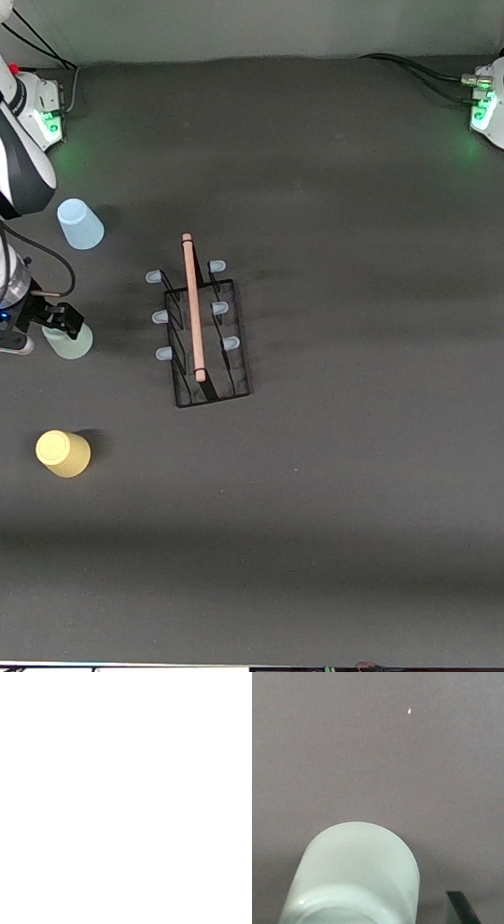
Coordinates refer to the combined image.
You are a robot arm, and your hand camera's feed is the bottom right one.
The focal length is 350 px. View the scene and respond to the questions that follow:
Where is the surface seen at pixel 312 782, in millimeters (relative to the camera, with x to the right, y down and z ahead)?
(-42, -10, 221)

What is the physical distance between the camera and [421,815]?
22.4 cm

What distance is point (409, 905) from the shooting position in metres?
0.151

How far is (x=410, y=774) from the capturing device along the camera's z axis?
22.0cm

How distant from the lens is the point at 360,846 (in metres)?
0.187

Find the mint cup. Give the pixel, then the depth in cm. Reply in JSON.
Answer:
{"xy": [348, 911], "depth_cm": 13.5}

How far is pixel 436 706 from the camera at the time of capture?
21.3 centimetres

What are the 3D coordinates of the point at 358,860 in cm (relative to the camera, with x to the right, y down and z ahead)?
(-0.9, 2.9, 16.6)

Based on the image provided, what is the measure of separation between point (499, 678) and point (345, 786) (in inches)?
4.50

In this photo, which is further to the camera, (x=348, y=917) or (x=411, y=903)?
(x=411, y=903)

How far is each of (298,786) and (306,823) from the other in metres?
0.024

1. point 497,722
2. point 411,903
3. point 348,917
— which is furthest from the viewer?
point 497,722

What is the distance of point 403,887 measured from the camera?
156 mm

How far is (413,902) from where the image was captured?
16.6 centimetres

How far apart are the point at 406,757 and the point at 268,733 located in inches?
3.48

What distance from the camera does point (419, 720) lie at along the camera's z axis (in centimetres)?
21.5

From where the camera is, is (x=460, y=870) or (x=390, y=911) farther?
(x=460, y=870)

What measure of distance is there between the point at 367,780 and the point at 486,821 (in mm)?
78
